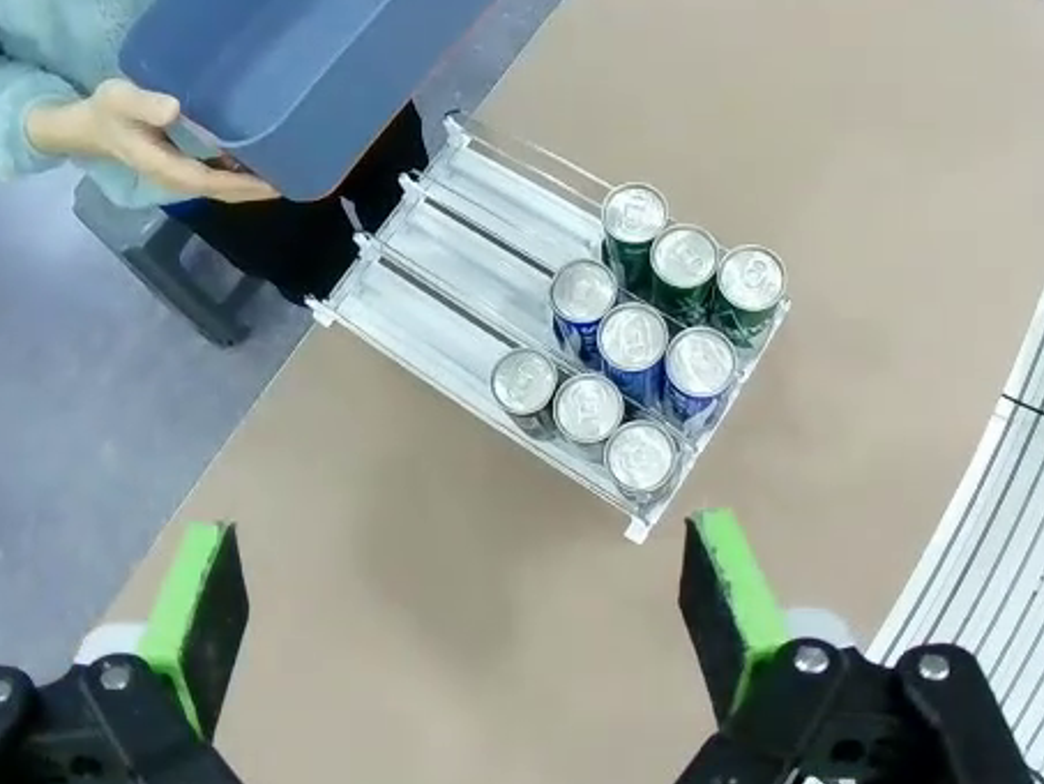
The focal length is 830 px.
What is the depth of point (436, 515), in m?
0.72
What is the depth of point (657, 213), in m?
0.62
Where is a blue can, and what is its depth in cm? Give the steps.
Location: (632, 330)
Edge pixels: (600, 356), (664, 356)
Apparent size = 664 − 600 = 64 px
True size ≈ 4.7 cm
Distance from the camera = focal length × true size ÷ apparent size = 830 × 4.7 ÷ 64 = 61.0 cm
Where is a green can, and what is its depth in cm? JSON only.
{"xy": [750, 273], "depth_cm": 58.7}
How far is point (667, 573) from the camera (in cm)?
65.5
